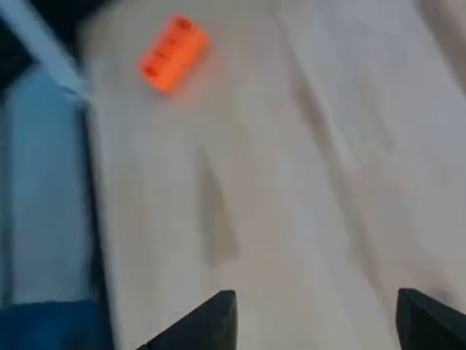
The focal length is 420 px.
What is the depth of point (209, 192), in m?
0.338
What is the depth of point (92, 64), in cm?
45.7
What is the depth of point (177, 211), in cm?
34.9
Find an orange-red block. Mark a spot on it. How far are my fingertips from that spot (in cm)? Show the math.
Where the fingertips would meet: pixel (323, 306), depth ≈ 10.9 cm
Orange-red block: pixel (177, 51), depth ≈ 36.7 cm
Ahead = object depth - fingertip depth = 36.7 - 10.9 = 25.8 cm
Right of the fingertips ≈ -10.3 cm
Down from the fingertips ≈ -17.9 cm
Distance = √(ahead² + right² + down²) = √(25.8² + (-10.3)² + (-17.9)²) = 33.0 cm
